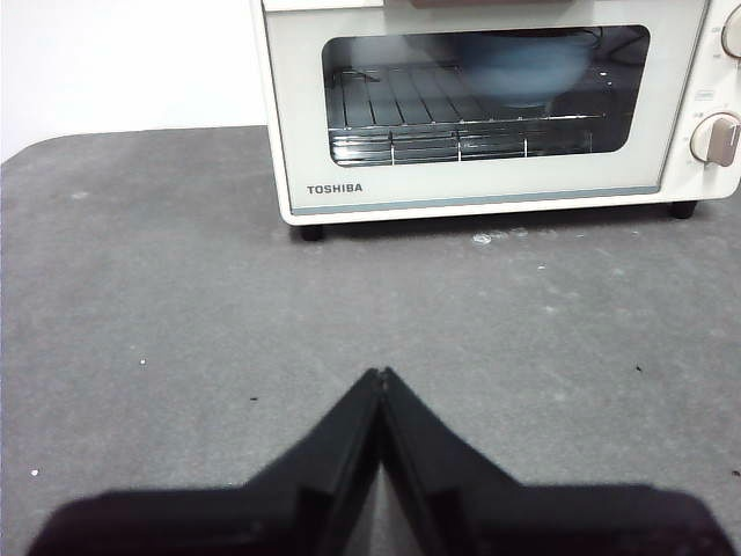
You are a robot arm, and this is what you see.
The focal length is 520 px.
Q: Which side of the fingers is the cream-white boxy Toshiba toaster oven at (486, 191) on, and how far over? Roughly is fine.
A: 8 centimeters to the right
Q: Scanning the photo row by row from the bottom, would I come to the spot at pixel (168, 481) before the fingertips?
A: yes
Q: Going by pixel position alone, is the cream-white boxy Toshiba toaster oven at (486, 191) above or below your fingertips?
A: above
